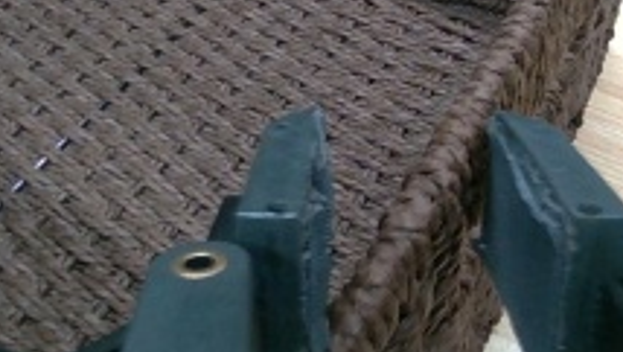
dist the surface at (187, 167) to the surface at (126, 65)? Reply in plain English.
They're about 0.069 m apart.
depth from camera for the surface at (21, 280)
Reply in plain English.
Its depth is about 0.233 m.
how far the surface at (152, 100) from the surface at (446, 21)
Reply in plain English.
I'd say 0.133 m.
what depth is the surface at (126, 65) at
Reply in plain English.
0.288 m or so.
What is the distance between the camera and the surface at (152, 100)? Reply in plain English.
Its depth is about 0.274 m.
